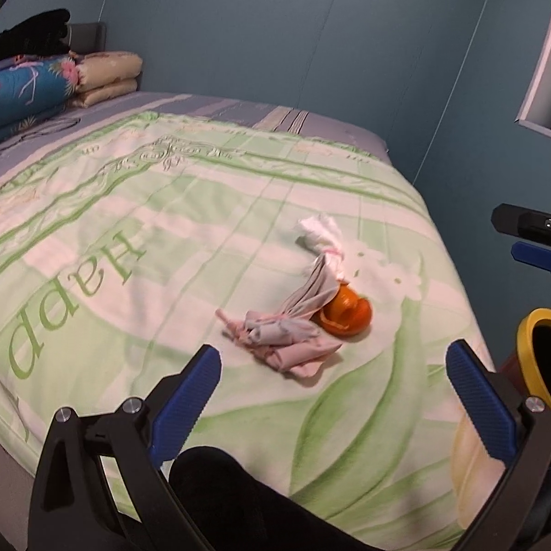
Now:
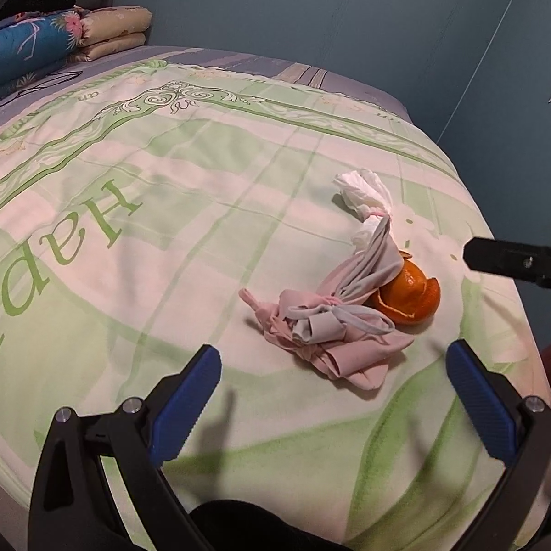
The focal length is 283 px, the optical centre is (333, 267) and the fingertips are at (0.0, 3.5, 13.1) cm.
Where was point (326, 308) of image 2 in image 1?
[275, 321]
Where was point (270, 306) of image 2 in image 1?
[239, 322]
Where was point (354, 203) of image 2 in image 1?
[312, 243]
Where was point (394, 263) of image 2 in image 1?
[331, 288]
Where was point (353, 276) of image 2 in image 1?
[298, 299]
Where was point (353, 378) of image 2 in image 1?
[293, 369]
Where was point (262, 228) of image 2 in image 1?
[238, 268]
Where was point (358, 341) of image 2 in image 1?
[297, 344]
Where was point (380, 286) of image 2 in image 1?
[322, 306]
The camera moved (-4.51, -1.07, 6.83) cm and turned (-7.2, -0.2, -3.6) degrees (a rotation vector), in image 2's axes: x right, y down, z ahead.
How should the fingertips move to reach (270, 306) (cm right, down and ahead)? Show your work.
Same point in image 1: (239, 322)
Lens distortion: too large to triangulate
Depth by eye ~ 17.1 cm
Right of the camera = (x - centre x) * depth / focal length = (270 - 333) * 17.1 / 283 = -3.8 cm
Down from the camera = (y - centre y) * depth / focal length = (306 - 267) * 17.1 / 283 = 2.4 cm
Offset = (right, down, depth) - fingertips = (-3.8, 2.4, 17.1) - (0.0, 3.5, 13.1) = (-3.8, -1.1, 4.0) cm
Is that point where the fingertips would close? no
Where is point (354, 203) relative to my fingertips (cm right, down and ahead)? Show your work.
Same point in image 1: (312, 243)
Lens distortion: small
Without the rotation = (312, 243) rotated by (7.2, 0.2, 3.6) degrees = (315, 205)
Disparity in x = 315 - 354 = -39 px
Pixels from centre = 315 - 333 = -18 px
Depth = (focal length * move right - pixels from centre * move ahead) / disparity = (283 * (-4.51) - (-18) * 6.83) / (-39) = (-1276.33 - (-122.94)) / (-39) = -1153.39 / (-39) = 29.6 cm
Right of the camera = (x - centre x) * depth / focal length = (354 - 333) * 29.6 / 283 = 2.2 cm
Down from the camera = (y - centre y) * depth / focal length = (203 - 267) * 29.6 / 283 = -6.7 cm
Offset = (right, down, depth) - fingertips = (2.2, -6.7, 29.6) - (0.0, 3.5, 13.1) = (2.2, -10.2, 16.5) cm
Is that point where the fingertips would close? no
